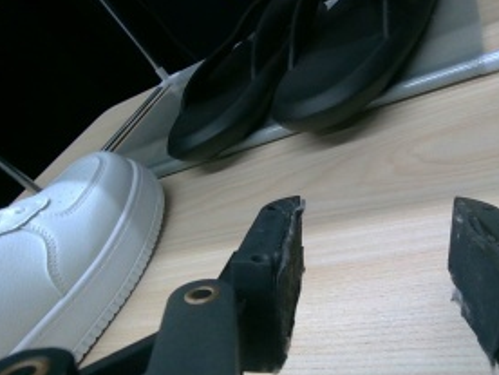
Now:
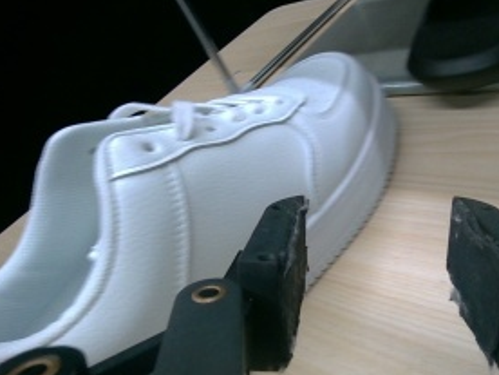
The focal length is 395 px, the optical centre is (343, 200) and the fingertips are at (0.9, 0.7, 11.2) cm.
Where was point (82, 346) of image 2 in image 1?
out of view
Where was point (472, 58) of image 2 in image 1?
[202, 132]
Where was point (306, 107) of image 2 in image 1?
[47, 210]
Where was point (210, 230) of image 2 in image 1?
out of view
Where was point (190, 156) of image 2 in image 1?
out of view
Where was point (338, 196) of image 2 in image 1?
[87, 278]
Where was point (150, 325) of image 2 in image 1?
out of view
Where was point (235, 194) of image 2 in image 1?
out of view
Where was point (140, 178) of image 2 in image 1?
out of view
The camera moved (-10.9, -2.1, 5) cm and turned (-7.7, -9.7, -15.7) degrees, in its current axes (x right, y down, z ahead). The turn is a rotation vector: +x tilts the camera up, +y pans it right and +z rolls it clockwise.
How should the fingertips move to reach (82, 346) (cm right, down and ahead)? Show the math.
Same point in image 1: out of view, so can't triangulate
Depth by eye ≈ 12.4 cm
Right of the camera = (x − centre x) × depth / focal length = (82 − 343) × 12.4 / 395 = -8.2 cm
Down from the camera = (y − centre y) × depth / focal length = (346 − 200) × 12.4 / 395 = 4.6 cm
Offset = (right, down, depth) − fingertips = (-8.2, 4.6, 12.4) − (0.9, 0.7, 11.2) = (-9.1, 3.9, 1.2) cm
If I closed now, would that point be between the fingertips? no
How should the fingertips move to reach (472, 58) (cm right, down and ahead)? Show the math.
Same point in image 1: (202, 132)
Lens distortion: small
Without the rotation = (202, 132) rotated by (7.7, 9.7, 15.7) degrees = (300, 53)
Parallax in x = 300 − 472 = -172 px
Pixels from centre = 300 − 343 = -43 px
Depth = (focal length × move right − pixels from centre × move ahead) / parallax = (395 × (-10.9) − (-43) × 5) / (-172) = (-4305.5 − (-215)) / (-172) = -4090.5 / (-172) = 23.8 cm
Right of the camera = (x − centre x) × depth / focal length = (472 − 343) × 23.8 / 395 = 7.8 cm
Down from the camera = (y − centre y) × depth / focal length = (58 − 200) × 23.8 / 395 = -8.6 cm
Offset = (right, down, depth) − fingertips = (7.8, -8.6, 23.8) − (0.9, 0.7, 11.2) = (6.9, -9.3, 12.6) cm
If I closed now, would that point be between the fingertips? no
